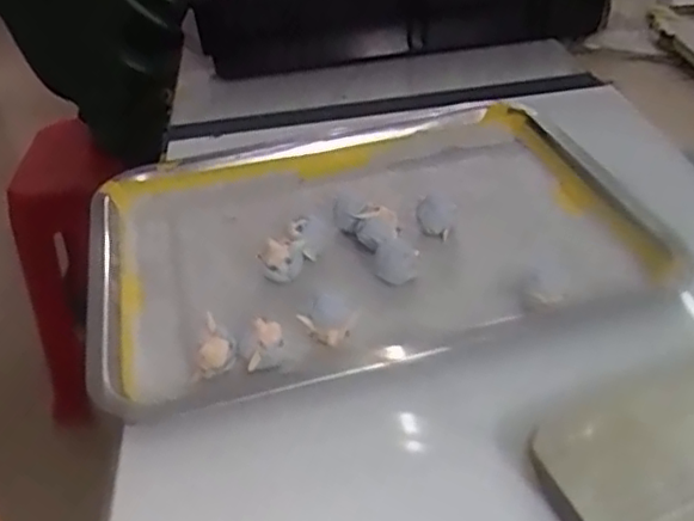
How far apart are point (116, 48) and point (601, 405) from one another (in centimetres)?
89.1

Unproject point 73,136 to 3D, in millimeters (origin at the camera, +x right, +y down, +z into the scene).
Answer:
(-469, -212, 1279)

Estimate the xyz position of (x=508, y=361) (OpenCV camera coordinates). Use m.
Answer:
(0.086, 0.054, 0.403)

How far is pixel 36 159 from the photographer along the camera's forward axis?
1.284 metres

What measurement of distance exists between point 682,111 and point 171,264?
0.539 m

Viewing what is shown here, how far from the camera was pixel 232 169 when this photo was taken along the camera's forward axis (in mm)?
570

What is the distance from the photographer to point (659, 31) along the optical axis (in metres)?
0.692

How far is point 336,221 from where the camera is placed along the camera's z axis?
0.499 meters

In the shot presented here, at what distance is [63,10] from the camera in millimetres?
1073

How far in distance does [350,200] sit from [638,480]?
0.837 ft

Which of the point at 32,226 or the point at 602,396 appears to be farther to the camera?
the point at 32,226

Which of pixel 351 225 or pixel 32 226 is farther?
pixel 32 226

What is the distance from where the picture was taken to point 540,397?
38.4 centimetres

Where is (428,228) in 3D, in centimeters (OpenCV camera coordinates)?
(5.5, -2.1, 50.5)

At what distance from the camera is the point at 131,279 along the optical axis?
1.584 feet

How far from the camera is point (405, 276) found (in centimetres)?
46.8

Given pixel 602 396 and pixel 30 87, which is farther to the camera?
pixel 30 87

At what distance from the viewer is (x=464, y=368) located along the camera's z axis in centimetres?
39.8

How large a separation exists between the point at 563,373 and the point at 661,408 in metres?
0.050

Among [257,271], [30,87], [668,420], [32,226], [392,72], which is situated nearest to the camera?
[668,420]

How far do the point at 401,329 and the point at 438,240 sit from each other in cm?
9.3

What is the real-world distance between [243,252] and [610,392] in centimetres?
23.5

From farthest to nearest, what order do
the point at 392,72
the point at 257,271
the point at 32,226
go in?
1. the point at 32,226
2. the point at 392,72
3. the point at 257,271
